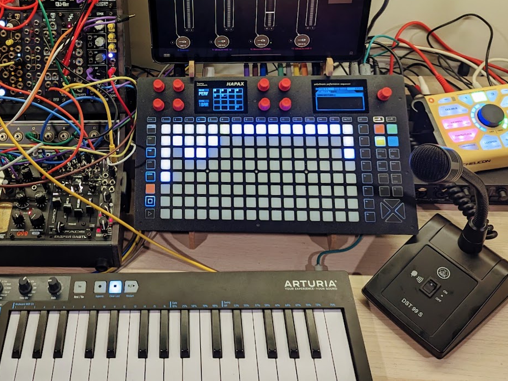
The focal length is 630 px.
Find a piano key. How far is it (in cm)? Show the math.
Location: (269, 333)
Endpoints: (266, 309), (272, 358)
Apparent span = √((272 - 266)² + (358 - 309)²) = 49 px
Real span ≈ 5.5 cm
Depth = focal length × real span / apparent span = 630 × 5.5 / 49 = 70.7 cm
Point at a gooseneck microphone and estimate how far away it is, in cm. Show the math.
Location: (449, 173)
Endpoints: (426, 144), (486, 238)
Apparent span = √((486 - 426)² + (238 - 144)²) = 112 px
Real span ≈ 12.1 cm
Depth = focal length × real span / apparent span = 630 × 12.1 / 112 = 68.1 cm
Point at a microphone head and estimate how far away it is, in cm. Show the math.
Location: (436, 164)
Endpoints: (409, 158), (463, 170)
Apparent span = √((463 - 409)² + (170 - 158)²) = 55 px
Real span ≈ 5.9 cm
Depth = focal length × real span / apparent span = 630 × 5.9 / 55 = 67.6 cm
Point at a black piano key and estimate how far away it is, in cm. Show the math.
Location: (238, 335)
Endpoints: (236, 309), (239, 358)
Apparent span = √((239 - 236)² + (358 - 309)²) = 49 px
Real span ≈ 5.4 cm
Depth = focal length × real span / apparent span = 630 × 5.4 / 49 = 69.4 cm
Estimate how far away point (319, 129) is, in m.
0.83
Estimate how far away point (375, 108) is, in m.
0.83
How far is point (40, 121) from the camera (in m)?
0.95
